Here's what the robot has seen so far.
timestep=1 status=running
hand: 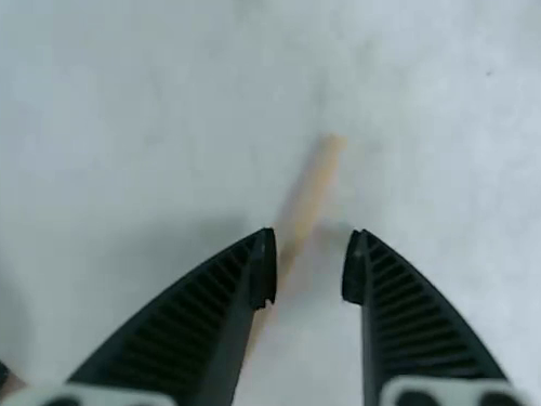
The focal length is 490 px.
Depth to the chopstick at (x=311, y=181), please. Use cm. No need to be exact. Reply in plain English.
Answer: Somewhere near 14 centimeters.
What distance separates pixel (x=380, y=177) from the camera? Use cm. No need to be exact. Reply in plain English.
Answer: 13 centimeters.
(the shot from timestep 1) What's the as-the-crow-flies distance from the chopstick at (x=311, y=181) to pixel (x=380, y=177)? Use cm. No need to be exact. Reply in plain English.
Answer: approx 2 centimeters
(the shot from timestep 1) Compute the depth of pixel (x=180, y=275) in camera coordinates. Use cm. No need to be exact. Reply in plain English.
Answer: 15 centimeters or so.
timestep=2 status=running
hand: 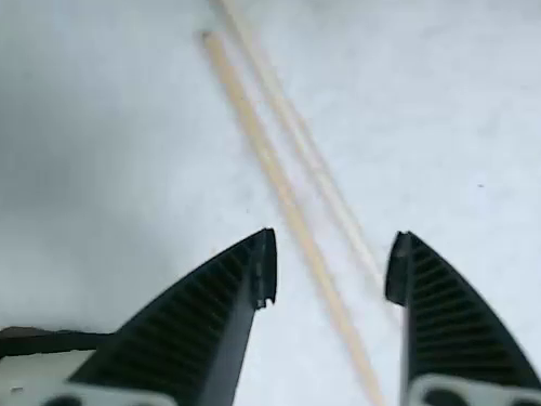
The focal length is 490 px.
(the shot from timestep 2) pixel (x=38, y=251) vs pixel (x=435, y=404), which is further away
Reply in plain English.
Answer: Pixel (x=38, y=251), I'd say.
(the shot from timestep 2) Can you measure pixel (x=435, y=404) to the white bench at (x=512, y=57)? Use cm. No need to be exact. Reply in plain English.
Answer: 16 centimeters
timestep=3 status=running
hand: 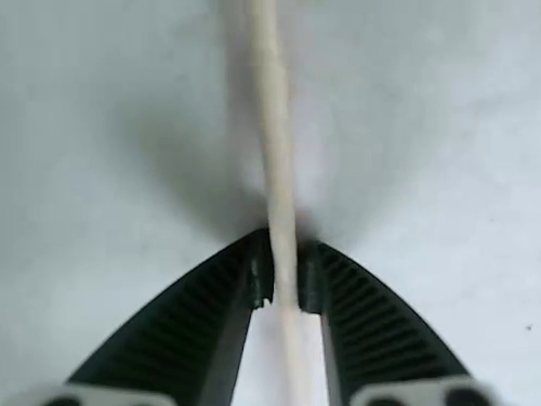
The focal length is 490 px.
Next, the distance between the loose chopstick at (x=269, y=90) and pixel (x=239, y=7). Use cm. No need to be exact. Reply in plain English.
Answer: Roughly 2 centimeters.
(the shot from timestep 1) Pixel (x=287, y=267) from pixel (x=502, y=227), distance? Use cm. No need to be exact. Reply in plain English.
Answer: Estimated: 6 centimeters.
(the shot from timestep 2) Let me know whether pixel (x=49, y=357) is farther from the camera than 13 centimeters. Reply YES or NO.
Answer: YES
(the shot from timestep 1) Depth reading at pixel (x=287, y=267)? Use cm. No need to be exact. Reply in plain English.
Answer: Approximately 14 centimeters.
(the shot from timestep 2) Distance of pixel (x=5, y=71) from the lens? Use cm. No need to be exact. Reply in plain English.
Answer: Depth: 18 centimeters.
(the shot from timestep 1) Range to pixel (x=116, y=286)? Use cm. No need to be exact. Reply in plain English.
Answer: Its depth is about 15 centimeters.
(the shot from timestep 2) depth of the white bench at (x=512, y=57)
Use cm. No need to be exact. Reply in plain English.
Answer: About 19 centimeters from the camera.
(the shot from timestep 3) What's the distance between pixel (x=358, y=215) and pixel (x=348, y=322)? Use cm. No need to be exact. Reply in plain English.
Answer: Around 4 centimeters, point to point.
